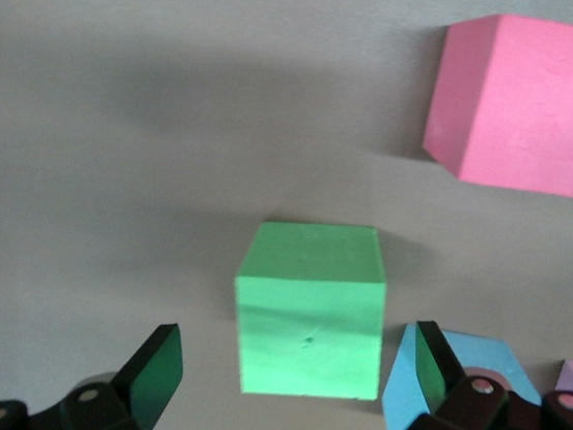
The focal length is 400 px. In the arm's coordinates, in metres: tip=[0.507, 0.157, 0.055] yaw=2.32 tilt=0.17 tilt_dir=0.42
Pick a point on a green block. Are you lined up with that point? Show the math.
Green block: at (309, 280)
Spot straight below the gripper: (300, 320)
Gap right in the picture ≈ 0.004 m
Gap up in the picture ≈ 0.019 m
Picture right, in the arm's axes = (cos(yaw), sin(yaw)) = (cos(2.32), sin(2.32)) = (-0.681, 0.732)
Picture up, in the arm's axes = (-sin(yaw), cos(yaw)) = (-0.732, -0.681)
Move = gap right × picture right + gap up × picture up = 0.004 × (-0.681, 0.732) + 0.019 × (-0.732, -0.681) = (-0.017, -0.010) m
Target = tip + move = (0.507, 0.157) + (-0.017, -0.010) = (0.490, 0.147) m
Distance to move = √((-0.017)² + (-0.010)²) = 0.01972 m
Lined up (within 0.02 m)? 0.01972 < 0.02, so yes
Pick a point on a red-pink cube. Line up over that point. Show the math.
Red-pink cube: at (541, 100)
Spot straight below the gripper: (300, 320)
Gap right in the picture ≈ 0.088 m
Gap up in the picture ≈ 0.092 m
Picture right, in the arm's axes = (cos(yaw), sin(yaw)) = (cos(2.32), sin(2.32)) = (-0.681, 0.732)
Picture up, in the arm's axes = (-sin(yaw), cos(yaw)) = (-0.732, -0.681)
Move = gap right × picture right + gap up × picture up = 0.088 × (-0.681, 0.732) + 0.092 × (-0.732, -0.681) = (-0.127, 0.002) m
Target = tip + move = (0.507, 0.157) + (-0.127, 0.002) = (0.380, 0.159) m
Distance to move = √((-0.127)² + 0.002²) = 0.127 m
Lined up to begin with (within 0.02 m)? 0.127 ≥ 0.02, so no
